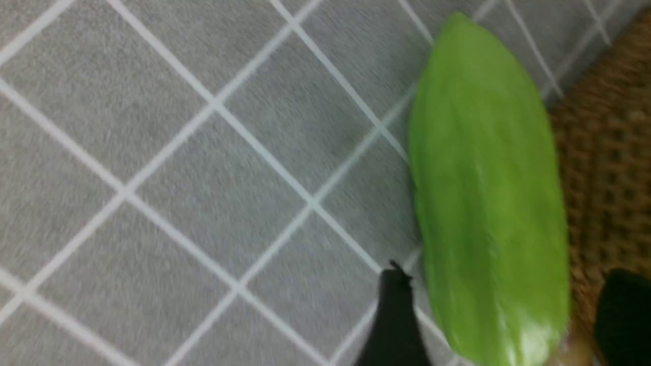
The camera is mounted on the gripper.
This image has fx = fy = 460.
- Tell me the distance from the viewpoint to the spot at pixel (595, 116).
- 200 millimeters
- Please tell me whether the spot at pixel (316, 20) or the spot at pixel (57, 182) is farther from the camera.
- the spot at pixel (316, 20)
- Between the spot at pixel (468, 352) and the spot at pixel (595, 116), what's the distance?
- 116 millimeters
